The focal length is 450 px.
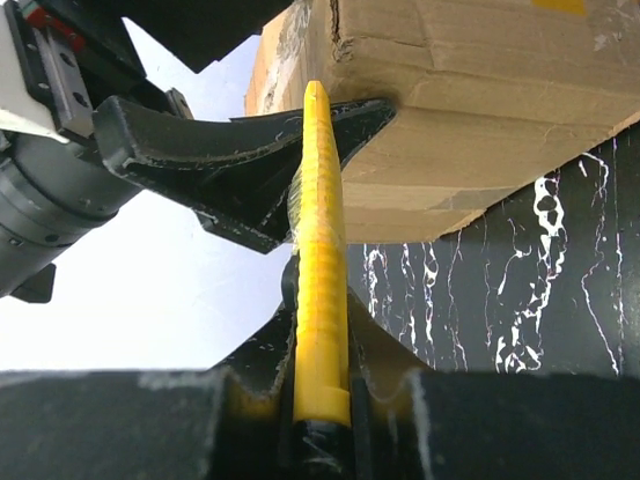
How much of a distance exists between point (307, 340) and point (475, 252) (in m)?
0.32

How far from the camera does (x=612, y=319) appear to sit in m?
0.26

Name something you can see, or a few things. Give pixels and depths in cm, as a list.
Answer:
- box (473, 69): 18.5 cm
- cutter (322, 244): 9.9 cm

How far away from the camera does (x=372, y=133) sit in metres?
0.20

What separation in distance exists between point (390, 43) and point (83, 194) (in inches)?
5.41

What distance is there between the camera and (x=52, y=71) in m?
0.15

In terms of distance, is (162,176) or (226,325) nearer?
(162,176)

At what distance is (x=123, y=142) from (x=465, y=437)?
0.12 meters

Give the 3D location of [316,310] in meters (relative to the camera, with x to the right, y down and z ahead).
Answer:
(-0.001, 0.014, 0.088)

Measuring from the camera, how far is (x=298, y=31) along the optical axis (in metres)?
0.24

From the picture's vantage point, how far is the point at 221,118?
84.1 centimetres

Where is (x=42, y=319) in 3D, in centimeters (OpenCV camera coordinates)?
(-45.0, 12.9, 73.6)

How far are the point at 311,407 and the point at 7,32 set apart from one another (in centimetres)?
16.0

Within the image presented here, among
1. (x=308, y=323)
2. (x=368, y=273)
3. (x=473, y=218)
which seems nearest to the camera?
(x=308, y=323)

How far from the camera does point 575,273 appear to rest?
28.1 cm

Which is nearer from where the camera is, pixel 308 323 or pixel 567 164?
pixel 308 323

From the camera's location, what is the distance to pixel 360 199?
0.997 feet

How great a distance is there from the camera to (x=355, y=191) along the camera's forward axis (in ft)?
0.94
